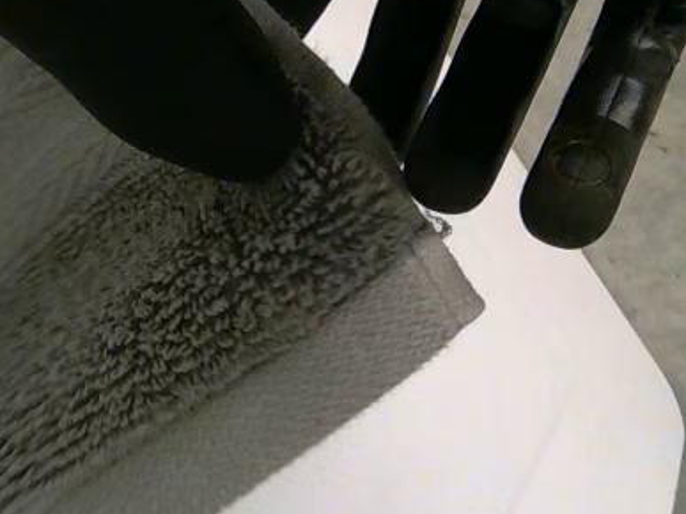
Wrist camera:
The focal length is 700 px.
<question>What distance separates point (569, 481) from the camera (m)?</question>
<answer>0.436</answer>
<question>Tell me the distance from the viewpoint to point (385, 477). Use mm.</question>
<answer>320</answer>
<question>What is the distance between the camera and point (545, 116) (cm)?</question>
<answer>63.1</answer>
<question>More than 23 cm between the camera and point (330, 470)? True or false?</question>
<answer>true</answer>
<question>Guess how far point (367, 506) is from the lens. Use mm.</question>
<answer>305</answer>
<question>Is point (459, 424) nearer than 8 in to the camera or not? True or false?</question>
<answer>false</answer>
